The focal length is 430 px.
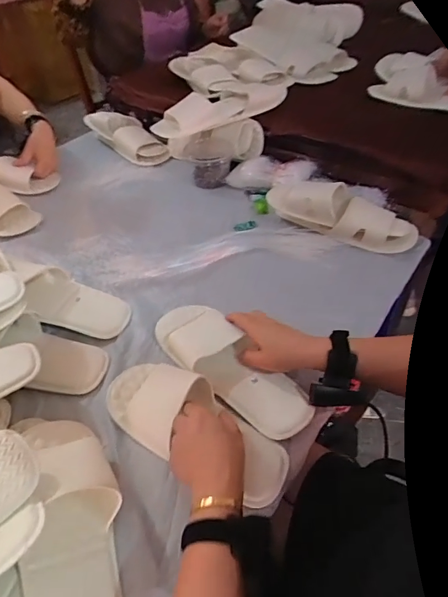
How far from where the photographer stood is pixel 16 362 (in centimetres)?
57.0

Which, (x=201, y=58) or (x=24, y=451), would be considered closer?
(x=24, y=451)

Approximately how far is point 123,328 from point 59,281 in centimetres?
14.8

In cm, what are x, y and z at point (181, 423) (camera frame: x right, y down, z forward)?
(-5.0, 14.8, 51.0)

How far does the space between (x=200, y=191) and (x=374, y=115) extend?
0.45 metres

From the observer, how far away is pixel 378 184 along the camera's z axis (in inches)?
36.05

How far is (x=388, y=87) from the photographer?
3.451 feet

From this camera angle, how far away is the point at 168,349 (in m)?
0.67

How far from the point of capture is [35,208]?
0.95 metres

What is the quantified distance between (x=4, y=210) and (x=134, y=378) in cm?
53.6

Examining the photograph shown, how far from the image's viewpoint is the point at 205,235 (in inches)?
35.08

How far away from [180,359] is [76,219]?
1.512ft

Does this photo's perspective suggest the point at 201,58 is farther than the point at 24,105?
Yes

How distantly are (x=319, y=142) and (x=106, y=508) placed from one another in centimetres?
82.4

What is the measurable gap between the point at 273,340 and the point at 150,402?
190mm

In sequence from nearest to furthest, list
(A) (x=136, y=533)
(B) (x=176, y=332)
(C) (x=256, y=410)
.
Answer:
(A) (x=136, y=533)
(C) (x=256, y=410)
(B) (x=176, y=332)

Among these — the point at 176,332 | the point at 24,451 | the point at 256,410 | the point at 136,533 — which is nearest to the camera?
the point at 24,451

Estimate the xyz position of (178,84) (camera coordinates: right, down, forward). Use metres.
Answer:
(-0.126, -0.592, 1.188)

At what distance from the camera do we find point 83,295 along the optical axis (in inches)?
29.41

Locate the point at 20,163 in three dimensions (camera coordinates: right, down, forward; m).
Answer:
(-0.475, -0.315, 1.003)

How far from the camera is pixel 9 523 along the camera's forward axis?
41.1 centimetres

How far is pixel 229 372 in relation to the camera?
63.0cm

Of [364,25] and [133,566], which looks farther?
[364,25]
